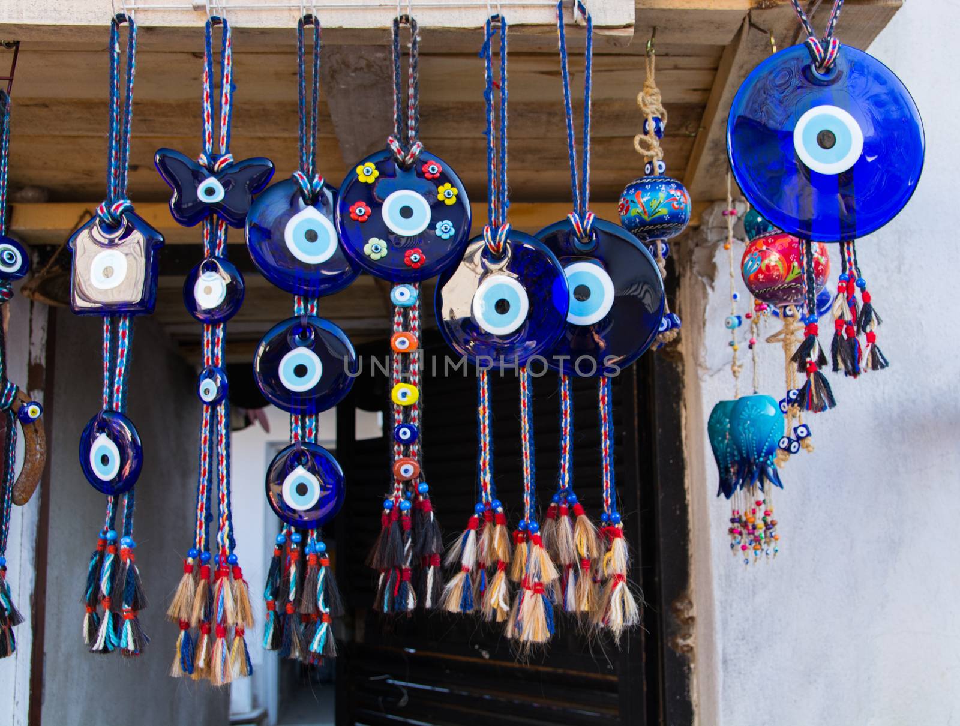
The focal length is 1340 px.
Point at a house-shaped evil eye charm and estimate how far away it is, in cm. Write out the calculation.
Position in the image: (114, 267)
Edge pixels: (94, 314), (137, 215)
Size in pixels = √((137 - 94)² + (314 - 215)²) = 108 px
Actual size ≈ 8.3 cm
Distance from the camera = focal length · actual size / size in pixels = 1340 · 8.3 / 108 = 103.0 cm
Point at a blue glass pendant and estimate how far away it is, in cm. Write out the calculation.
Position in the image: (825, 143)
Edge pixels: (737, 95), (911, 191)
Size in pixels = √((911 - 737)² + (191 - 95)²) = 199 px
Actual size ≈ 14.5 cm
Distance from the camera = focal length · actual size / size in pixels = 1340 · 14.5 / 199 = 97.6 cm
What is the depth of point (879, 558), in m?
1.314
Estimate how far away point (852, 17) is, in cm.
107.5
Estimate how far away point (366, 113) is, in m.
1.211
